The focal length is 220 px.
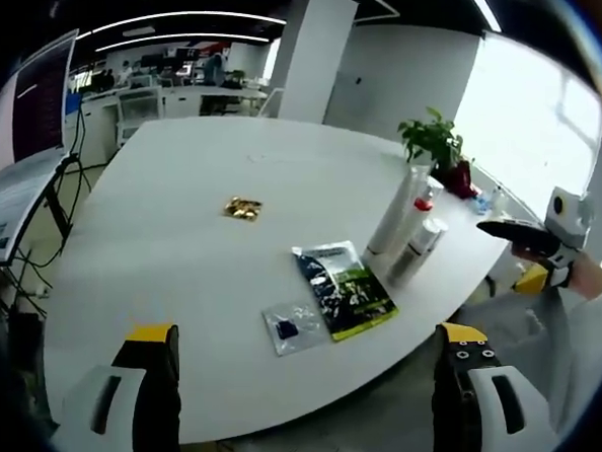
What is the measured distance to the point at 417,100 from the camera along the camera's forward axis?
6.991 ft

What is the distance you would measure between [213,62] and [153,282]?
449.6 centimetres

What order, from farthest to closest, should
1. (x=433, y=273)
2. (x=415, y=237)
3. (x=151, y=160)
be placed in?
(x=151, y=160)
(x=433, y=273)
(x=415, y=237)

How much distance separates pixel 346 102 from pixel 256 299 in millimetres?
3661

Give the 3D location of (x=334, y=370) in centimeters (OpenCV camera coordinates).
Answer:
(3.8, 16.4, 20.2)

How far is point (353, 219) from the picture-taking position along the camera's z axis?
1.471 ft

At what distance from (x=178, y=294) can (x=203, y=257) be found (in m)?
0.070

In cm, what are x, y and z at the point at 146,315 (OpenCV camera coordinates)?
(-18.9, 10.7, 19.4)

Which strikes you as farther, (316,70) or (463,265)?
(316,70)

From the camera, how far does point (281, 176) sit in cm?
53.0

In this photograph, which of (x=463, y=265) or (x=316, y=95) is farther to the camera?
(x=316, y=95)

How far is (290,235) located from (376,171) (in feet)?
1.753

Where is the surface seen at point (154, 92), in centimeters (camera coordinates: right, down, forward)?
(-118.1, -107.6, 116.9)

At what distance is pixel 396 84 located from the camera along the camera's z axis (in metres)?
2.292

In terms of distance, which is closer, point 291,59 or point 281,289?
point 281,289

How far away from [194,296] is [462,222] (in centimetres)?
83.5

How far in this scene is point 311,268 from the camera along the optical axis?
31.6 centimetres

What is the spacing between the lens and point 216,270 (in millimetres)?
277

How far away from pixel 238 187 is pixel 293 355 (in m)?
0.355

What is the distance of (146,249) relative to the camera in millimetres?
267

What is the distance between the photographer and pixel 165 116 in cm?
169.2

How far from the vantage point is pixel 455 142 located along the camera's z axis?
2.742 feet

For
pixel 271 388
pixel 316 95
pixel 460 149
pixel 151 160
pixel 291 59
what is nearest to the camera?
pixel 271 388
